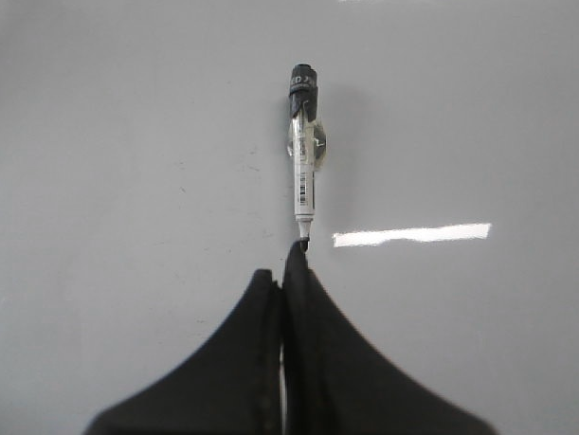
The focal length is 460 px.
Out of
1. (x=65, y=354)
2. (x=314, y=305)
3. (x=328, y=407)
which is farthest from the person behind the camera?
(x=65, y=354)

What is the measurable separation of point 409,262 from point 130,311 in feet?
0.687

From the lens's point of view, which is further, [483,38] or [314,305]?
[483,38]

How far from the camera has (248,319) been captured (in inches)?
3.66

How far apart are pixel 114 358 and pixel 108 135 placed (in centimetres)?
16.8

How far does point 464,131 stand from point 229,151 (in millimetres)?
182

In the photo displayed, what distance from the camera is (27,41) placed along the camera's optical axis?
374mm

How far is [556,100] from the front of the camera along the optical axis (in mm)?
359

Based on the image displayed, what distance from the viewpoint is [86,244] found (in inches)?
13.93

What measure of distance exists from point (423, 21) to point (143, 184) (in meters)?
0.257

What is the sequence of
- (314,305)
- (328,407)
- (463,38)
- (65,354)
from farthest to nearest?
1. (463,38)
2. (65,354)
3. (314,305)
4. (328,407)

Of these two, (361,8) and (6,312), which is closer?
(6,312)

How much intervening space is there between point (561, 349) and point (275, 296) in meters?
0.306

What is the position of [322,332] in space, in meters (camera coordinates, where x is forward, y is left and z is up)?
(0.087, -0.006, -0.021)

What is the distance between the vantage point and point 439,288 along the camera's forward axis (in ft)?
1.128

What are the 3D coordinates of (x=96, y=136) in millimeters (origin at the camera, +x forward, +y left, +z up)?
(363, 152, 63)

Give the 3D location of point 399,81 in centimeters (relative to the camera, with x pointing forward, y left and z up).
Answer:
(36.4, -8.7, 10.7)

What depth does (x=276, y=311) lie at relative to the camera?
0.107 meters

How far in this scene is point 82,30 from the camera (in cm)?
37.4

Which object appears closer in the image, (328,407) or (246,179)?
(328,407)

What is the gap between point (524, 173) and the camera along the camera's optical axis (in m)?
0.352

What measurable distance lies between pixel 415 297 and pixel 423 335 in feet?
0.090

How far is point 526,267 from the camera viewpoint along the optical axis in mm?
344
